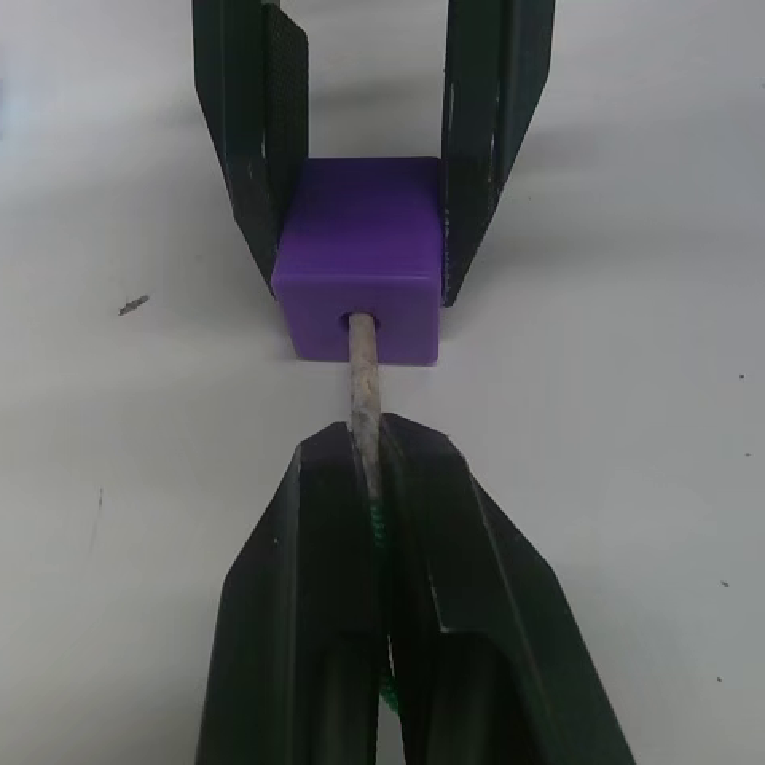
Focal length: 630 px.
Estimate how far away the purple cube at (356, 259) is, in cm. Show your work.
Real size ≈ 2.8 cm
Edge pixels: (276, 258), (442, 262)
Size in the image = √((442 − 276)² + (262 − 258)²) = 166 px
Depth = focal length × real size / size in the image = 630 × 2.8 / 166 = 10.6 cm
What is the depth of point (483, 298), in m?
0.126
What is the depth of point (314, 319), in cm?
11.4
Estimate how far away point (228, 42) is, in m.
0.100
